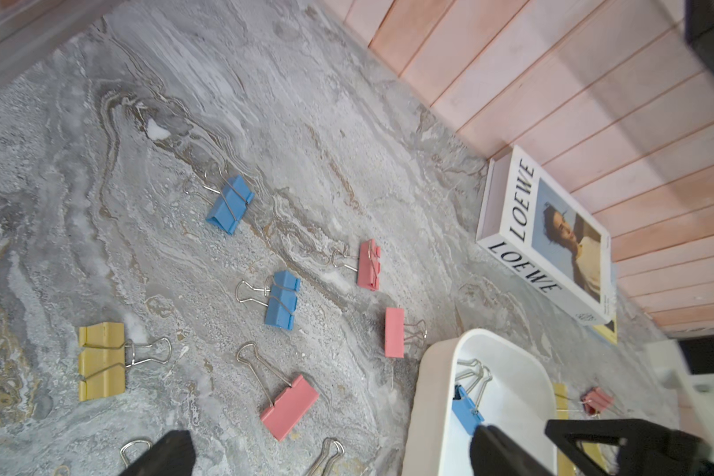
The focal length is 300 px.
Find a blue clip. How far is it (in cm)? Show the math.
Pixel: (235, 198)
Opposite edges: (216, 225), (242, 177)
Apparent size = sqrt((242 - 216)^2 + (225 - 177)^2) = 55 px
Actual size: about 5.3 cm
Distance = focal length * actual size / apparent size = 300 * 5.3 / 55 = 28.9 cm
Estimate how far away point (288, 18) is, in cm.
39.1
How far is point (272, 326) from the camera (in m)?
0.29
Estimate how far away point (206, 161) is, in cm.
30.0
